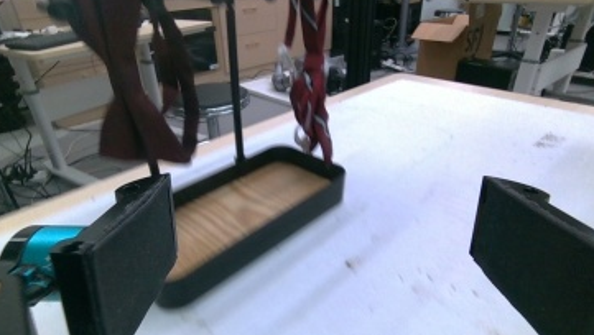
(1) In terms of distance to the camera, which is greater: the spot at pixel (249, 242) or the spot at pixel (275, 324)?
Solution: the spot at pixel (249, 242)
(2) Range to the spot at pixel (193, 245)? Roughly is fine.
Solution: 28 centimeters
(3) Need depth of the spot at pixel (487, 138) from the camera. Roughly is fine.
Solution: 47 centimeters
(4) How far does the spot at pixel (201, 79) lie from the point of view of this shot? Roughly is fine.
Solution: 286 centimeters
